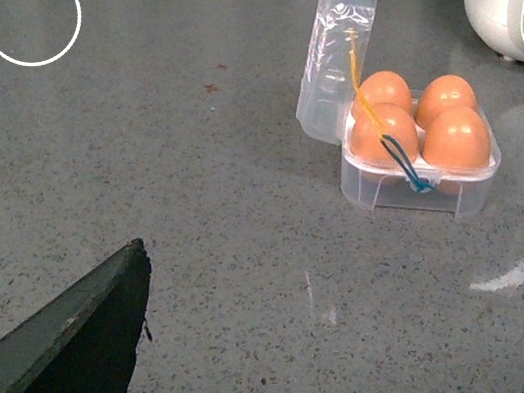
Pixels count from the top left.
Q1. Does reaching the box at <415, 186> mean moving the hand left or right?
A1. For the box at <415, 186>, it's right.

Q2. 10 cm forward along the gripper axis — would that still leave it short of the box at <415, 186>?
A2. yes

